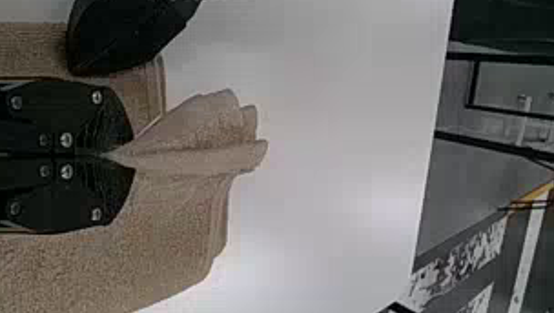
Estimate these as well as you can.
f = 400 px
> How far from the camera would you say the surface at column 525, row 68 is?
324 centimeters
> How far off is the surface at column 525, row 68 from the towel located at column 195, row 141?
367 centimeters
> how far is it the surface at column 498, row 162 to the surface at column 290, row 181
342 centimeters
